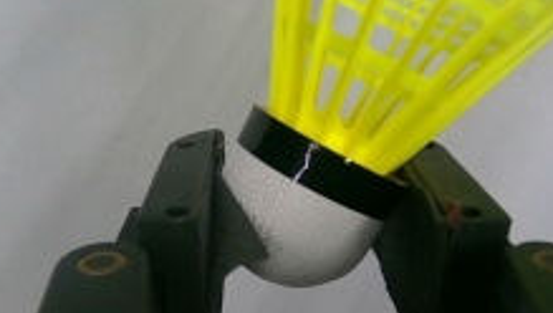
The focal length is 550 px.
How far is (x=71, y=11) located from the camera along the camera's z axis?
14.5 cm

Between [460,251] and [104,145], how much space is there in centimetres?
10.0

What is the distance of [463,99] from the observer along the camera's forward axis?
0.283 feet

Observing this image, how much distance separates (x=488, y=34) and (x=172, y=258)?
5.6 cm

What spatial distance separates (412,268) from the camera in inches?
3.59

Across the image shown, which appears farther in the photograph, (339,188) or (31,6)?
(31,6)

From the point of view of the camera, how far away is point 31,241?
143mm

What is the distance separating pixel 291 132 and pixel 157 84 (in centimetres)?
6.7

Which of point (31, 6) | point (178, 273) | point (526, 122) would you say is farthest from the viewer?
point (526, 122)

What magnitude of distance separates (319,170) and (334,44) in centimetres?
2.0

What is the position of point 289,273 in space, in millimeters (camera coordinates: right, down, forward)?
(2, 21, 98)

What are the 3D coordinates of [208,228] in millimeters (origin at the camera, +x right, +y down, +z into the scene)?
(-11, 12, 90)

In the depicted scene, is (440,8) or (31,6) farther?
(31,6)

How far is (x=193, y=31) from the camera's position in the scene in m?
0.150

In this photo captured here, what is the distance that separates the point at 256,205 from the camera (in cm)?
9.6

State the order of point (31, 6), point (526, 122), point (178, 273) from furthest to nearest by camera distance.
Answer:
point (526, 122), point (31, 6), point (178, 273)

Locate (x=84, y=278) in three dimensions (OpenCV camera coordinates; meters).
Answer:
(-0.026, 0.017, 0.073)

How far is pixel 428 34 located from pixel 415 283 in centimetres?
4.0

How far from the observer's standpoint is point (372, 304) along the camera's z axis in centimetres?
15.8

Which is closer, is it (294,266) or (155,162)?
(294,266)

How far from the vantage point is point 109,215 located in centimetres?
14.6

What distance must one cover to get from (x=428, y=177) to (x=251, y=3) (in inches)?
3.12

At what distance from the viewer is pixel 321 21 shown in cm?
8.7
